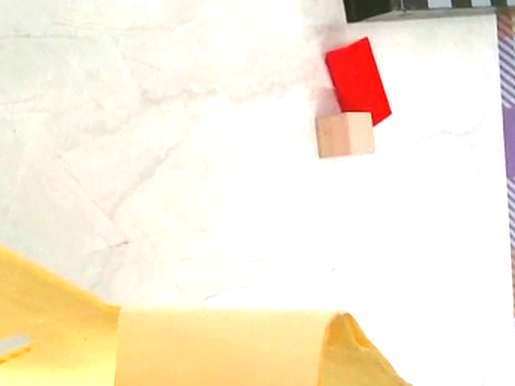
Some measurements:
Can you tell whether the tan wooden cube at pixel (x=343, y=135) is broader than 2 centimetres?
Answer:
yes
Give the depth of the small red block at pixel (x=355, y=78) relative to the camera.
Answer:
It's roughly 44.0 centimetres from the lens.
